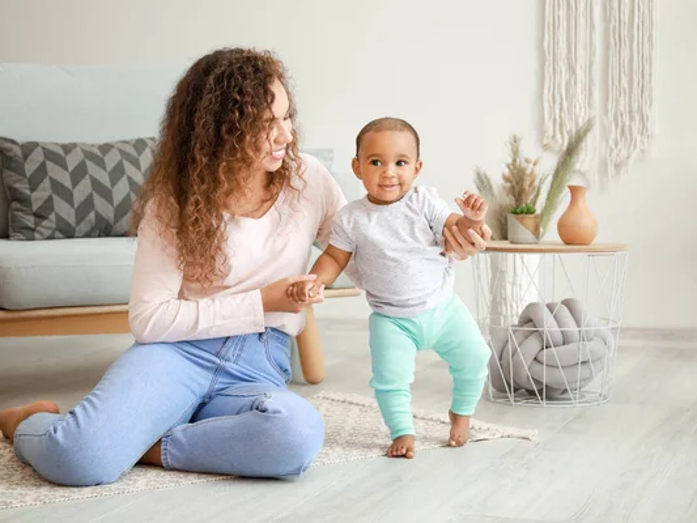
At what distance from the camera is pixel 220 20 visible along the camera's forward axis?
3.93 meters

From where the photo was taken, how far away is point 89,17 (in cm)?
418

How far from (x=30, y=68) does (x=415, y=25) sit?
1327 millimetres

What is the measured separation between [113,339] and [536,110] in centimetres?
170

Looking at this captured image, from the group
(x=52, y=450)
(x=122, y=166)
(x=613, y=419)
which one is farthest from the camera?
(x=122, y=166)

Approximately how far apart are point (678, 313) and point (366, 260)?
1.75 metres

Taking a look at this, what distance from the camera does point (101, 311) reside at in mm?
2446

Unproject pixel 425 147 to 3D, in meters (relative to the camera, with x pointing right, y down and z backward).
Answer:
(0.27, -0.40, -3.64)

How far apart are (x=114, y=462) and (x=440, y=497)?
1.77 ft

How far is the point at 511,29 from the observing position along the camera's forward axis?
3.48 metres

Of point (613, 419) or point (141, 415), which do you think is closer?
point (141, 415)

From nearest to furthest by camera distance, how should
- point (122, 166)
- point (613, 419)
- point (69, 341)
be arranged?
point (613, 419) < point (122, 166) < point (69, 341)

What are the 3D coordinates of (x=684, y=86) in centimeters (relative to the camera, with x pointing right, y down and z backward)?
(106, -55, -327)

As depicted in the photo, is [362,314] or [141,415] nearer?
[141,415]

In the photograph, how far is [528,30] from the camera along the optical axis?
345 cm

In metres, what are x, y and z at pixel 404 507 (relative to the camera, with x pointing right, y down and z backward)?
(0.09, 0.38, -1.58)

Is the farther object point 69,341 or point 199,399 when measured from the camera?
point 69,341

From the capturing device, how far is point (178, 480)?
1732 millimetres

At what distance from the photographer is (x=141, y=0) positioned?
4.06 metres

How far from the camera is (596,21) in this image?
3.36 m

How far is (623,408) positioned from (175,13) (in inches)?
97.5

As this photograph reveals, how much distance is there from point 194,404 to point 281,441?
8.6 inches

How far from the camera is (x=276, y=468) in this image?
5.64 feet
